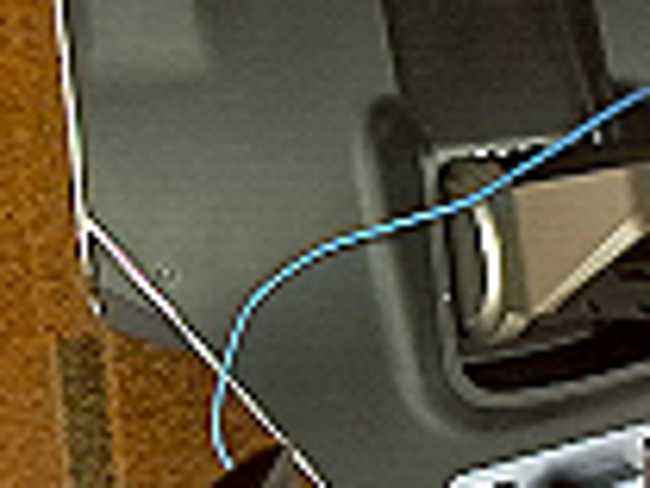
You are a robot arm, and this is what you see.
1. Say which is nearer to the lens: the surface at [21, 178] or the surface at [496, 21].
Looks like the surface at [496, 21].
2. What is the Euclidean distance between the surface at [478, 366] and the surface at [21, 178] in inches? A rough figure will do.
Somewhere around 20 inches.
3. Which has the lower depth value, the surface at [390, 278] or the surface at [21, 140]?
The surface at [390, 278] is closer.
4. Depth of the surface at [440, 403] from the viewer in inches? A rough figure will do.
16 inches.
